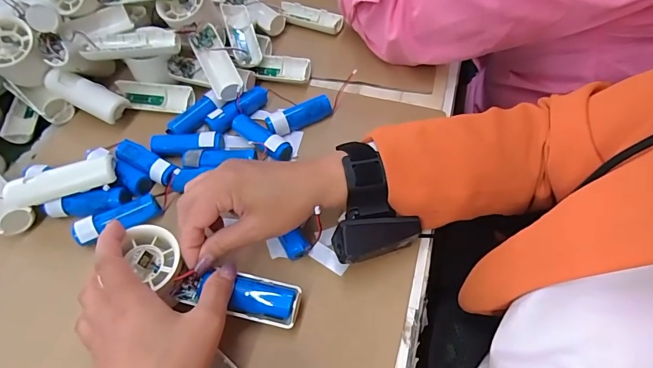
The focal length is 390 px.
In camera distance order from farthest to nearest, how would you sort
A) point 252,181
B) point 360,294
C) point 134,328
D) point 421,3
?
point 421,3 > point 360,294 > point 252,181 > point 134,328

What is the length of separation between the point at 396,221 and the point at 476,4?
8.27 inches

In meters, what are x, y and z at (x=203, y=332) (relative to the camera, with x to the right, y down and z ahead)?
(-0.076, 0.092, 0.241)

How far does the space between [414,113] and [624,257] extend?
282mm

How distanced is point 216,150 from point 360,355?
0.767 feet

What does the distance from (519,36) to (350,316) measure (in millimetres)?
297

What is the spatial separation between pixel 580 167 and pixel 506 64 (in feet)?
0.709

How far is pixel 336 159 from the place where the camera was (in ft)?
1.026

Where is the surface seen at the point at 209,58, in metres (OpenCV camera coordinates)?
(-0.135, -0.145, 0.448)

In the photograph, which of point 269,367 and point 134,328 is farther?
point 269,367

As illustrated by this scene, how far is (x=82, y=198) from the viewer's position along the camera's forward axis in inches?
14.23

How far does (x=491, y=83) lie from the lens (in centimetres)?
49.8

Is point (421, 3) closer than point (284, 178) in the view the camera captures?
No

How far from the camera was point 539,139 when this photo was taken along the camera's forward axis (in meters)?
0.319

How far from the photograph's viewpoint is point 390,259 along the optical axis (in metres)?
0.336

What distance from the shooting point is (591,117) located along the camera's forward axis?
0.294m

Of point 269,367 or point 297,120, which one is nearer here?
point 269,367

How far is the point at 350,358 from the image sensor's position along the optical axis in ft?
0.966

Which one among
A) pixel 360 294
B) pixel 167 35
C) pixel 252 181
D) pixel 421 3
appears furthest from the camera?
pixel 167 35

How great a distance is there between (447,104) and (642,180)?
263 mm

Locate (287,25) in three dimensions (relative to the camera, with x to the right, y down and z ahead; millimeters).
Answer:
(-53, -214, 524)

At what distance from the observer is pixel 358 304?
31.6cm

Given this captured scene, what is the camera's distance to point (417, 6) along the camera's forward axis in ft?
1.250
